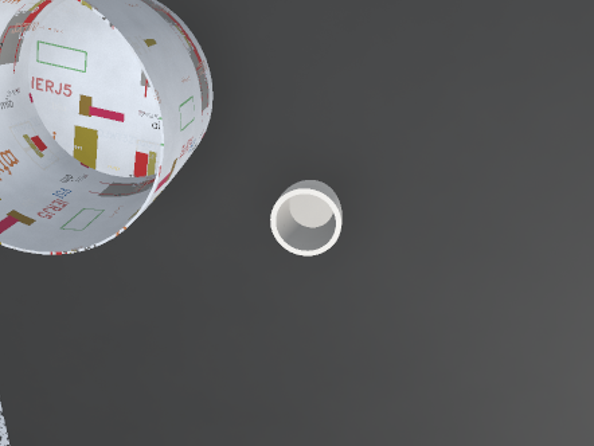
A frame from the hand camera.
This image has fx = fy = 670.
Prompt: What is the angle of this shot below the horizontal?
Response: about 69°

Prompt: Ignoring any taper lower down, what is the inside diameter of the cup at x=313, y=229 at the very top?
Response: about 3.9 cm

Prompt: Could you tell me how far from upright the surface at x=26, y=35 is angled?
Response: about 5°

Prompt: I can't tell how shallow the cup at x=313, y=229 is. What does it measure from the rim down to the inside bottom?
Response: about 3.4 cm

